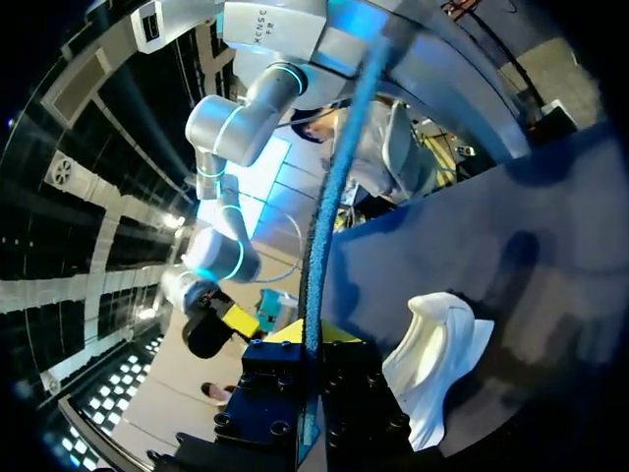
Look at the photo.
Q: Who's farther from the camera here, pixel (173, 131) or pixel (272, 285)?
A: pixel (173, 131)
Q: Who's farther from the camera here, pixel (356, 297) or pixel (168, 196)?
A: pixel (168, 196)
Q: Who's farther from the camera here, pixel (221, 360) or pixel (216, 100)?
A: pixel (221, 360)
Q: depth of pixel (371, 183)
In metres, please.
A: 1.0 m from the camera.
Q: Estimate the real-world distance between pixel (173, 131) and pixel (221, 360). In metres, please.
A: Around 5.2 m, point to point.
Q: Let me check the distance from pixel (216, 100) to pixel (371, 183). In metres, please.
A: roughly 0.8 m
